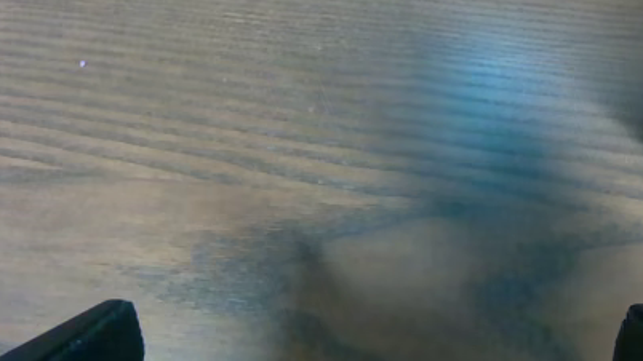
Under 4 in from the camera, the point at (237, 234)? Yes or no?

no

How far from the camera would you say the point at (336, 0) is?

9 in.

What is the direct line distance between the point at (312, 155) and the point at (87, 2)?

My estimate is 5 in.

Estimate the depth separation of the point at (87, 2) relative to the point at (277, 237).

About 2 in further away.

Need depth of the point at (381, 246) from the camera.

Estimated at 8 in.

